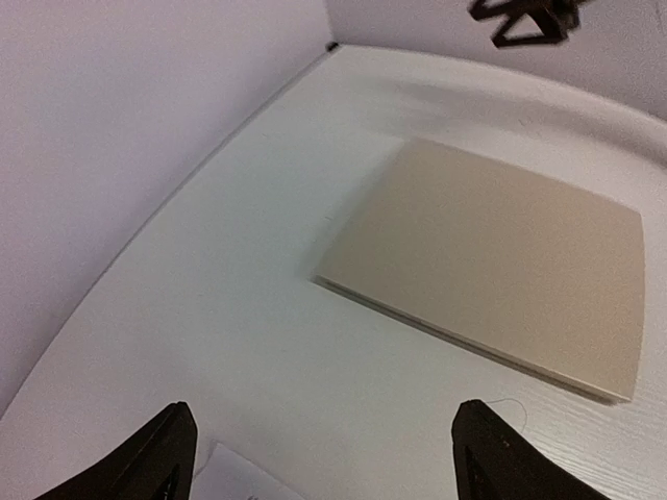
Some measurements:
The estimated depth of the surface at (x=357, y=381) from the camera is 28.6cm.
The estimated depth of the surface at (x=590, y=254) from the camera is 30.0cm.
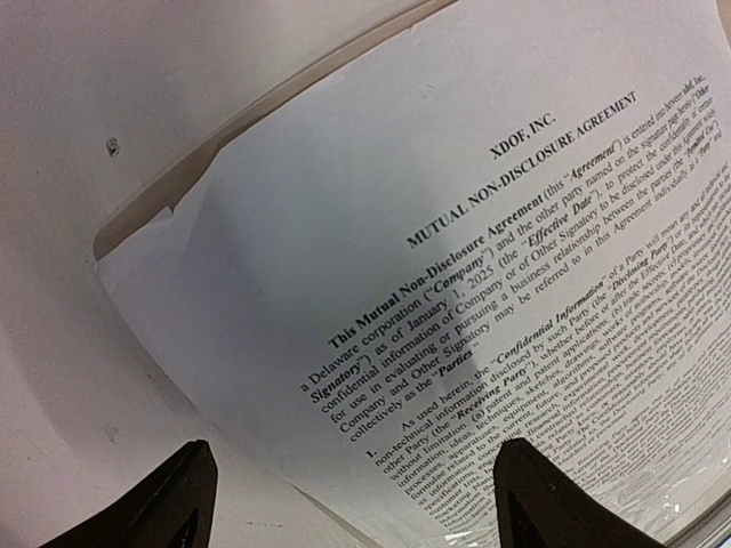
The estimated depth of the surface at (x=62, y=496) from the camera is 10.8cm.
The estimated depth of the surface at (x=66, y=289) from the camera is 8.7cm.
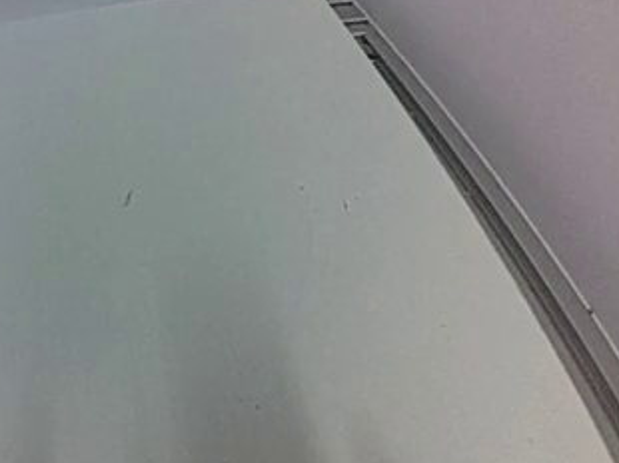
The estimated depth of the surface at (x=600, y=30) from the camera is 23.6cm.
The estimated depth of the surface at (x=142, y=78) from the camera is 35.1cm.
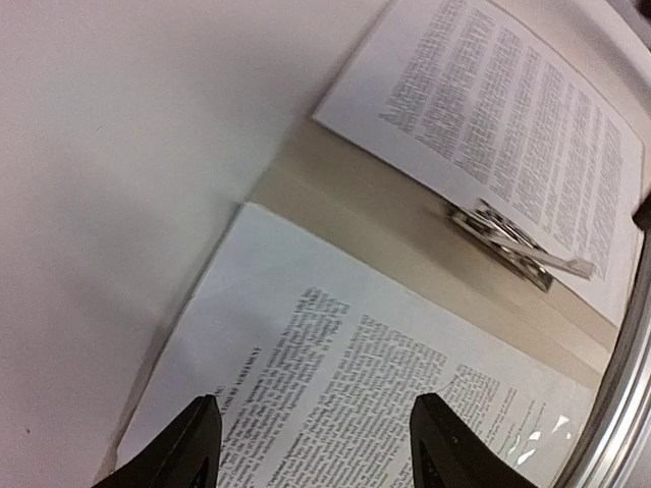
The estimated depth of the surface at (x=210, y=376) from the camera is 16.7cm.
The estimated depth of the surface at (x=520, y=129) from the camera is 22.2cm.
